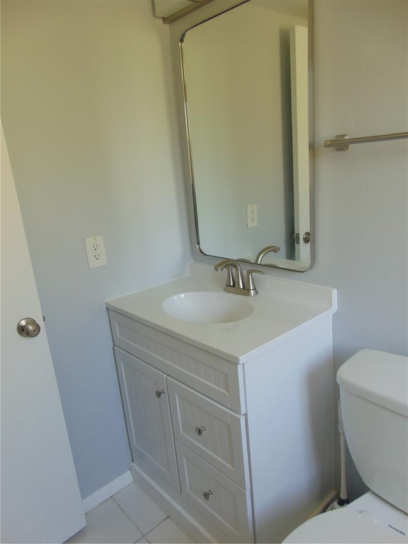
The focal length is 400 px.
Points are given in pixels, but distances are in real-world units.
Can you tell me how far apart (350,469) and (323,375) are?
394 mm

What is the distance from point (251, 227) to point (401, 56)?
76cm

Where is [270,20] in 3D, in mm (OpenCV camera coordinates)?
(225, -850, 1336)

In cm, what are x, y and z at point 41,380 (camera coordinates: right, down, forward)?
(-55, 37, 135)

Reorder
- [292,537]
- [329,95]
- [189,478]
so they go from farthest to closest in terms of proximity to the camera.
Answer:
[189,478]
[329,95]
[292,537]

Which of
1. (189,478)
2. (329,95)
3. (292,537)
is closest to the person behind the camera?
(292,537)

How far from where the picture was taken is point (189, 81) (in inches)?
65.2

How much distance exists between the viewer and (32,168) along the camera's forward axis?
138 centimetres

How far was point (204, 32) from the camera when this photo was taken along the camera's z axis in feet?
5.12

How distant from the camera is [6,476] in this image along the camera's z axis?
1.31 metres

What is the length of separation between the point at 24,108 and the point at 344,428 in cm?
146

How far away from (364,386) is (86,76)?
1.40 metres

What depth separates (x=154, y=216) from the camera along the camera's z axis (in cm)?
174

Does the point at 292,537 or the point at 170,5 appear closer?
the point at 292,537

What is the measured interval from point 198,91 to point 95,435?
152cm

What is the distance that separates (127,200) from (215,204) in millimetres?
383

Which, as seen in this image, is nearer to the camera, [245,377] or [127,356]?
[245,377]

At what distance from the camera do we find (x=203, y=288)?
68.4 inches

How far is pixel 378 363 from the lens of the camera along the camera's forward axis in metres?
1.17

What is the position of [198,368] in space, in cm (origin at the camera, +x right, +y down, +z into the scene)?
(-2, 31, 128)

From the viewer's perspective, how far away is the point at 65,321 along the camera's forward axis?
154 cm

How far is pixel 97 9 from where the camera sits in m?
1.43
